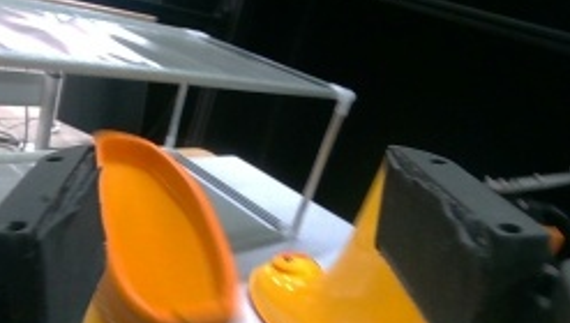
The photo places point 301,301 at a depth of 1.4 feet.
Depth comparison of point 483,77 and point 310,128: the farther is point 310,128.
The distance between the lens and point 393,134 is 4.8 feet.
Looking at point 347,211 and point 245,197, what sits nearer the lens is point 245,197.
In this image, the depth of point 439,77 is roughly 4.5 feet.
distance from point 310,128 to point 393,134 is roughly 1.0 feet
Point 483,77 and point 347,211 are 1.7 feet apart.
